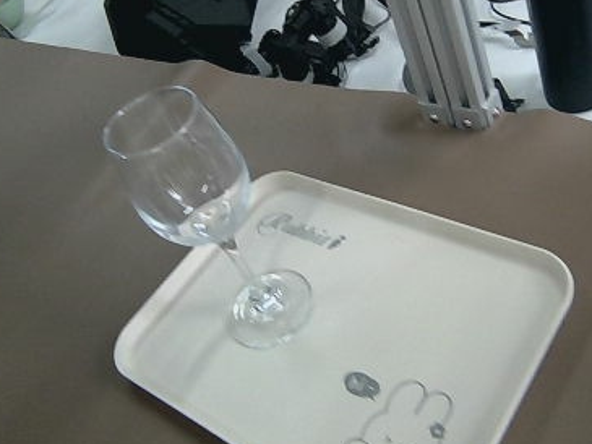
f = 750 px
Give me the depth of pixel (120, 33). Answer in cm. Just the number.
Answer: 98.7
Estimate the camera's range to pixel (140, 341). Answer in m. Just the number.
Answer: 0.616
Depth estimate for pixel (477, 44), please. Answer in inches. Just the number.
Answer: 23.3
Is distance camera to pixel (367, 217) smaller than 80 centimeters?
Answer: yep
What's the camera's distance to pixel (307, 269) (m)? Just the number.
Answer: 0.602
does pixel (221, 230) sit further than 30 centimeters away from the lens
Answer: yep
